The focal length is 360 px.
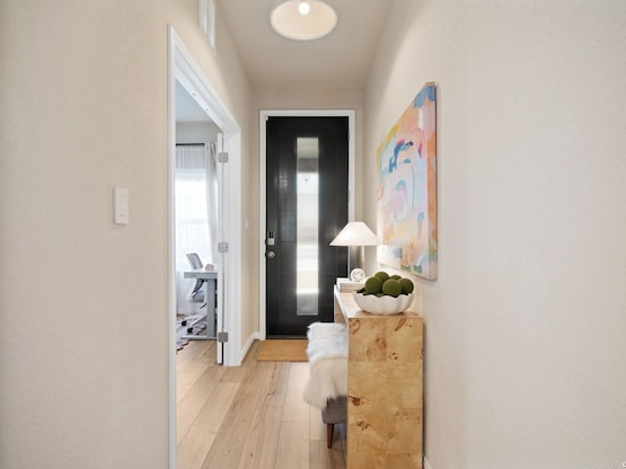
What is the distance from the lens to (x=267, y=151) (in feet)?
13.0

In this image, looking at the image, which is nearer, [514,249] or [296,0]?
[514,249]

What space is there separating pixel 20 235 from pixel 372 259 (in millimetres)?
2608

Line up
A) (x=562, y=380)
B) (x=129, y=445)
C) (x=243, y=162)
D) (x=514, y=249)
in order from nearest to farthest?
(x=562, y=380)
(x=514, y=249)
(x=129, y=445)
(x=243, y=162)

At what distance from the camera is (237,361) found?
323cm

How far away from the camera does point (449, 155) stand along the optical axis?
1.40 meters

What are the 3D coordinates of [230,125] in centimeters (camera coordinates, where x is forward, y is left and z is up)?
(310, 71, 94)

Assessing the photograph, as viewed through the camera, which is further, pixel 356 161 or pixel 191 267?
pixel 191 267

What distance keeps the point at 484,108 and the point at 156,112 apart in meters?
1.25

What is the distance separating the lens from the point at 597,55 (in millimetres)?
682

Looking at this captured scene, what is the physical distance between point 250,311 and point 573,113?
3439 mm

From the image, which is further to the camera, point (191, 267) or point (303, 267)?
point (191, 267)

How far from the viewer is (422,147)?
5.34 ft

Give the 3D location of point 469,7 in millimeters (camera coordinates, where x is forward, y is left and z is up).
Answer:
(1206, -520, 755)

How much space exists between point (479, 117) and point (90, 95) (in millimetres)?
1189

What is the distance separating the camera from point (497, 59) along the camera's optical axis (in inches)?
40.6

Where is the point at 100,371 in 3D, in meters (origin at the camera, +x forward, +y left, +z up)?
(1.12, 0.66, -0.43)

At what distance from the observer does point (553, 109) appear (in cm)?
79

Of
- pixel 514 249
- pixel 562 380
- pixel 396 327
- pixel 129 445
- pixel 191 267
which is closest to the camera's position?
pixel 562 380

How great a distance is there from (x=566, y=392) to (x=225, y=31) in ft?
9.72

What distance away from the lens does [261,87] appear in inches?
153

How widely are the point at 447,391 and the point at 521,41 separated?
1.20 meters

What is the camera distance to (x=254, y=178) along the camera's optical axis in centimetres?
391
